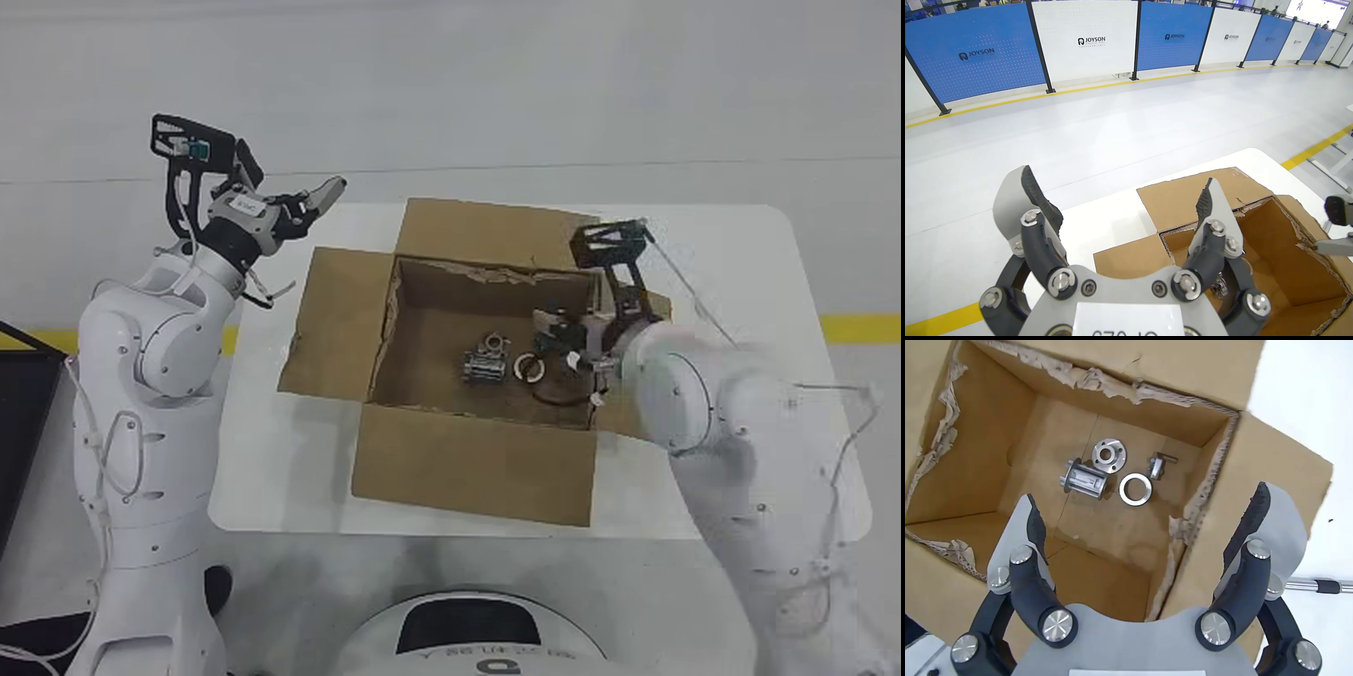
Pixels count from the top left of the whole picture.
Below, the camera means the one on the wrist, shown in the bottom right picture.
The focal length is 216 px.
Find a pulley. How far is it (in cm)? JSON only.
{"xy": [1083, 480], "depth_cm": 30.9}
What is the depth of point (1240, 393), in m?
0.18
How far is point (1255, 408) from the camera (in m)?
0.33
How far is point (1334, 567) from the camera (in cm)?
31.4
